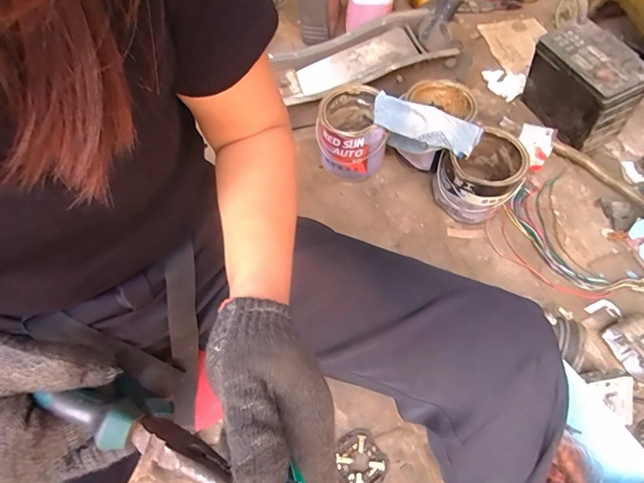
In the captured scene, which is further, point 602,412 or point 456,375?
point 602,412

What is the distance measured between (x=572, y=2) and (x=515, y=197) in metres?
0.730

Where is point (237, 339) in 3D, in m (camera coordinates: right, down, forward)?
(-0.047, 0.055, 0.226)

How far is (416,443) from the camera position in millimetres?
693

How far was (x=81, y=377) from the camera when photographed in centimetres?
21.5

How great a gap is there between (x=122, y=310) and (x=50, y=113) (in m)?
0.262

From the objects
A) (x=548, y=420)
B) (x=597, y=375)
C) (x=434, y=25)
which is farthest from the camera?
(x=434, y=25)

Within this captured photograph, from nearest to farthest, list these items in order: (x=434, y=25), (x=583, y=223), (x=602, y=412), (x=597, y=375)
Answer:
(x=602, y=412)
(x=597, y=375)
(x=583, y=223)
(x=434, y=25)

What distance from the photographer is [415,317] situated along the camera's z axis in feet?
1.342

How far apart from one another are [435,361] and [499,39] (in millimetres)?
1258

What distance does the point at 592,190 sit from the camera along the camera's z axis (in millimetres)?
958

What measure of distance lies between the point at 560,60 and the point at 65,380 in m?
1.116

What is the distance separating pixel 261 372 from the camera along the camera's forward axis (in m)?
0.211

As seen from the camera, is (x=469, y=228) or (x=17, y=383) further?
(x=469, y=228)

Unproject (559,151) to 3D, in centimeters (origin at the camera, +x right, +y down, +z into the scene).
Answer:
(59.7, -22.7, 101.5)

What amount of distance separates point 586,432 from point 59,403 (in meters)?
0.670

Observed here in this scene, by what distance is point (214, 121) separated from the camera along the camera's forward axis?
13.01 inches

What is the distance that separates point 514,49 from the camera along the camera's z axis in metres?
1.251

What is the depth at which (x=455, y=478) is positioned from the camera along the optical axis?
1.420 ft

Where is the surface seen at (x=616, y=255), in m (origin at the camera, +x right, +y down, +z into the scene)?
(0.639, 0.030, 0.876)

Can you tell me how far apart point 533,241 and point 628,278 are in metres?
0.189

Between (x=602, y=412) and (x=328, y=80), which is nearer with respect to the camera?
(x=602, y=412)

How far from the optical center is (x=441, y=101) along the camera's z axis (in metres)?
0.969
